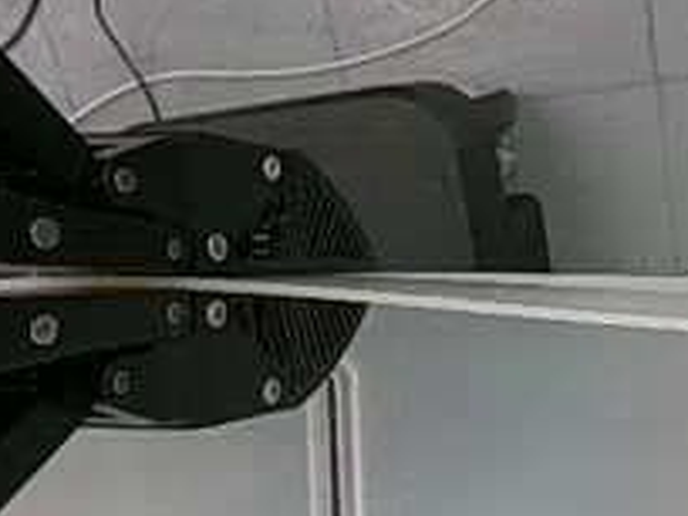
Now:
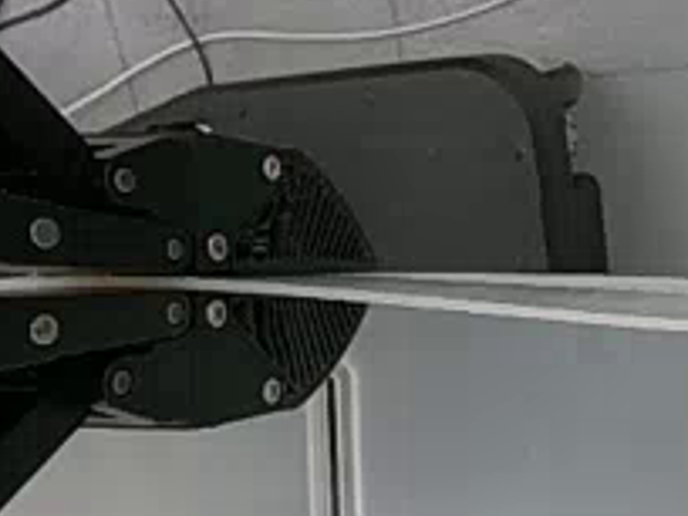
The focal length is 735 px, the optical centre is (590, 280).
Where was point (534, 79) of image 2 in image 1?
[467, 104]
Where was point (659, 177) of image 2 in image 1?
[599, 193]
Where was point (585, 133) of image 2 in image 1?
[523, 154]
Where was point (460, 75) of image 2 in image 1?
[386, 103]
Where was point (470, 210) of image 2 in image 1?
[404, 231]
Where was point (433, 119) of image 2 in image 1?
[363, 146]
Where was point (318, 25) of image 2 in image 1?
[262, 61]
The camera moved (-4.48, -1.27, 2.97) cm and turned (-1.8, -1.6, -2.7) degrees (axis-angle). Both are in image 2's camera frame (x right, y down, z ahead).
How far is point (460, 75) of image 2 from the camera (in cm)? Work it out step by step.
Match in image 1: (386, 103)
Lens distortion: small
Corrected for the turn = (386, 103) rotated by (1.8, 1.6, 2.7) degrees = (415, 71)
Disparity in x = 415 − 460 = -45 px
Pixels from centre = 415 − 590 = -175 px
Depth = (focal length × move right − pixels from centre × move ahead) / disparity = (735 × (-4.48) − (-175) × 2.97) / (-45) = (-3292.8 − (-519.75)) / (-45) = -2773.05 / (-45) = 61.6 cm
